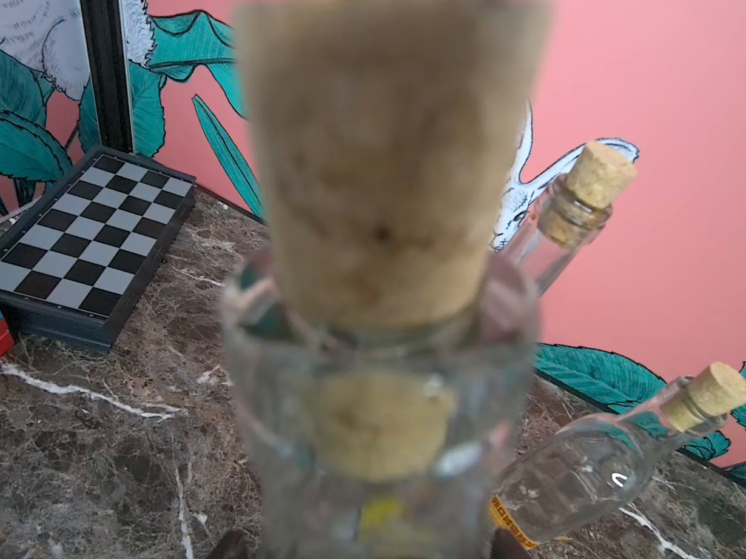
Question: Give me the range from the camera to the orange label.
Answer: 31.9 cm.

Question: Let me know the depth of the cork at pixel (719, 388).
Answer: 20.6 cm.

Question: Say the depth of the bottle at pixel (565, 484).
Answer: 27.0 cm.

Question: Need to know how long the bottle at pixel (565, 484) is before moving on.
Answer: 18.6 cm.

